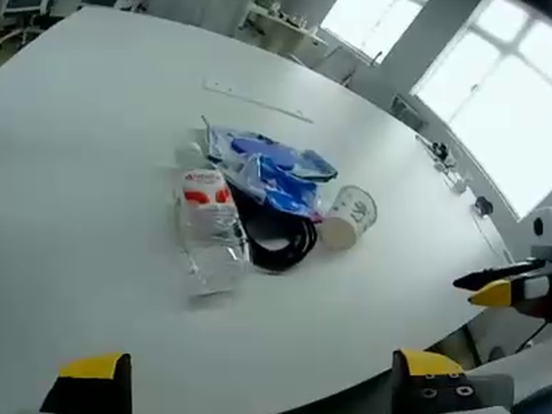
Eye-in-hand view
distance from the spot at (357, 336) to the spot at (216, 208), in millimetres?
221 millimetres.
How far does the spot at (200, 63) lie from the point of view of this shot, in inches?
25.1 inches.
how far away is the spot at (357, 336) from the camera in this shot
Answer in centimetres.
30.2 centimetres.
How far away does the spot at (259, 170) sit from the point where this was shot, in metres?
0.312 metres.
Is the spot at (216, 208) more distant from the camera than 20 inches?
No.
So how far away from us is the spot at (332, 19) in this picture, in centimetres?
375.0 centimetres.
